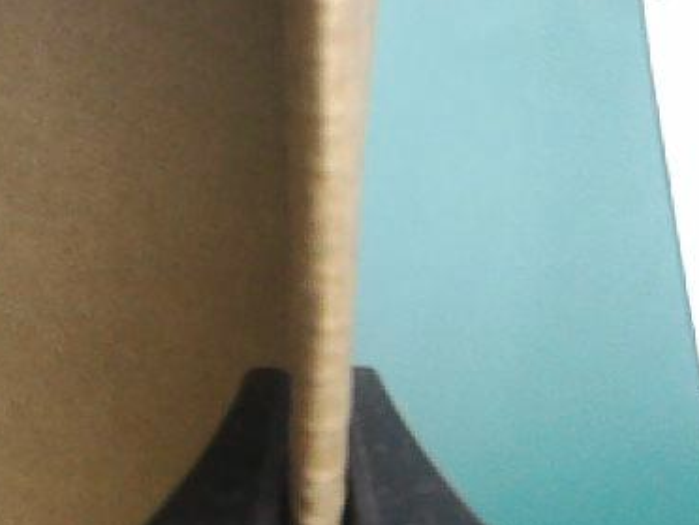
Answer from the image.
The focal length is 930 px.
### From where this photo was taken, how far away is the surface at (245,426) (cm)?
The camera is 10.2 cm from the surface at (245,426).

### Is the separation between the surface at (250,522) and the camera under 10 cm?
Yep.

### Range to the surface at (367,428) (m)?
Close to 0.103 m.

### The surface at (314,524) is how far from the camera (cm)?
That's 9.1 cm.

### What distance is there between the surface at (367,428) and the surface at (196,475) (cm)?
About 2.0 cm, straight-line.

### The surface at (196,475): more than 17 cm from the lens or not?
Nope.

